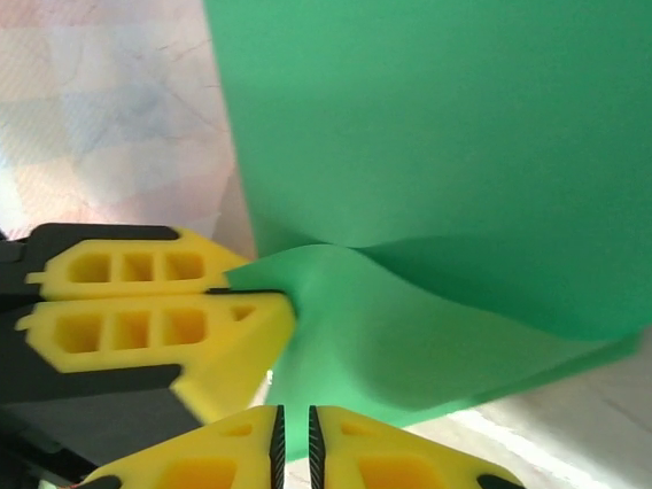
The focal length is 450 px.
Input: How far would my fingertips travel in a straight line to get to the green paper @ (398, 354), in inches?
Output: It measures 1.1 in.
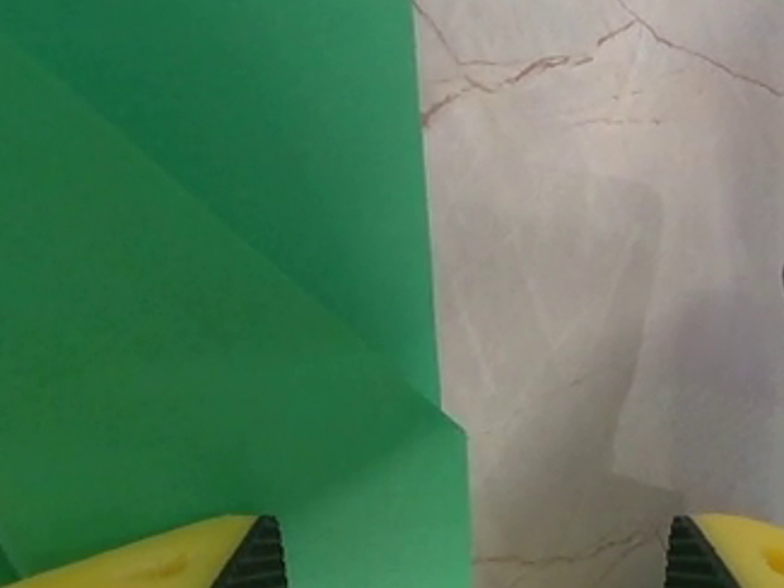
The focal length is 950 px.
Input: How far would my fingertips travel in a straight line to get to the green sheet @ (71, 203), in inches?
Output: It measures 2.0 in.
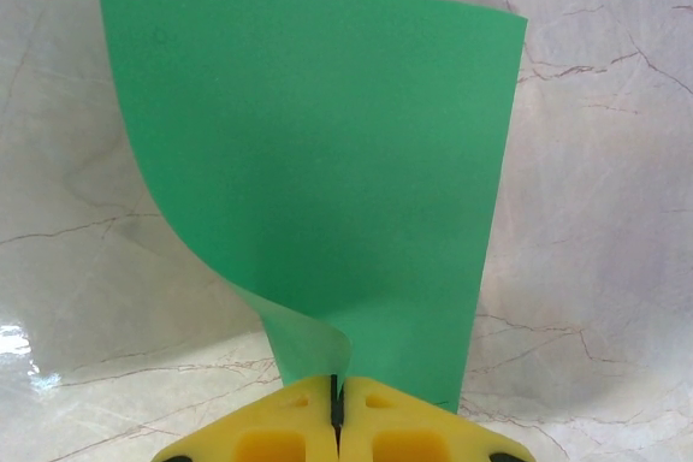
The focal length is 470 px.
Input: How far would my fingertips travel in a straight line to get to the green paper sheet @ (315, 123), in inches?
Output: It measures 2.2 in.
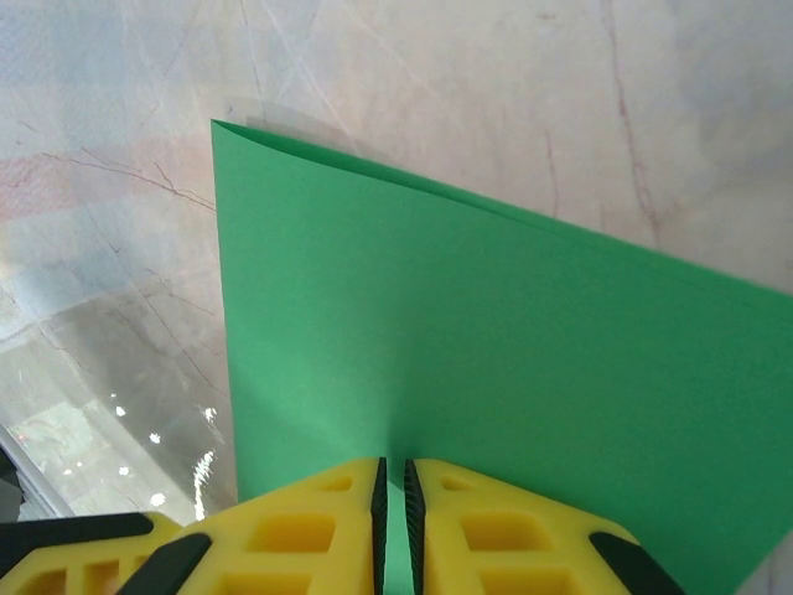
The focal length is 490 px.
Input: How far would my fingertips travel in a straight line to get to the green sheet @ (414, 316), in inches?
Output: It measures 1.5 in.
